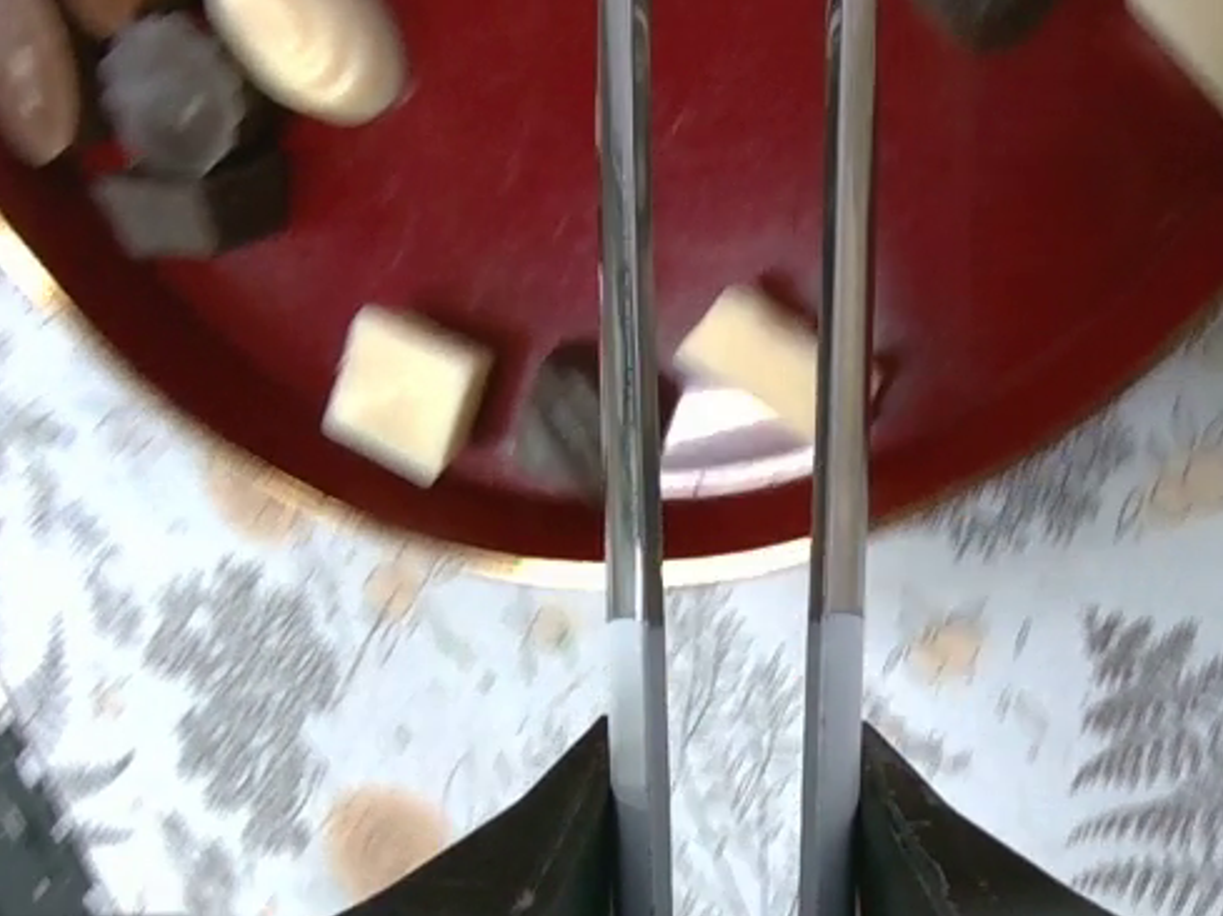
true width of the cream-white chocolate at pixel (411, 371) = 0.029 m
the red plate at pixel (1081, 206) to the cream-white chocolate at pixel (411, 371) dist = 0.131 m
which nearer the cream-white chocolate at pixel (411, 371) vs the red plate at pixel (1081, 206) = the red plate
